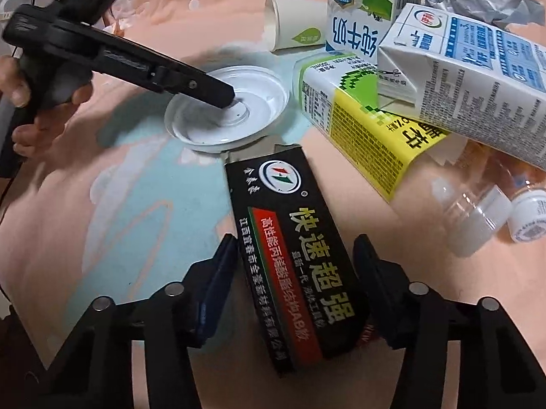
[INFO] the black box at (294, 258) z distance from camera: 10.6 cm
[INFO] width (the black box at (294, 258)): 4.4 cm
